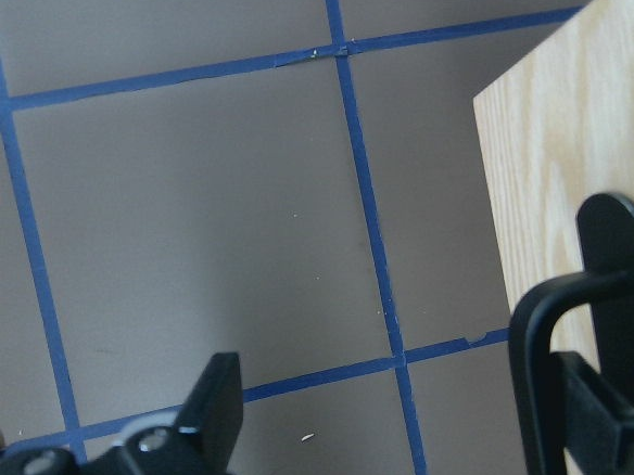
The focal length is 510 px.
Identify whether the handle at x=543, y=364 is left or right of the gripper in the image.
right
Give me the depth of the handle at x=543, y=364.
14.1 centimeters
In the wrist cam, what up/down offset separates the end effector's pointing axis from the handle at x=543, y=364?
up by 0.9 centimeters
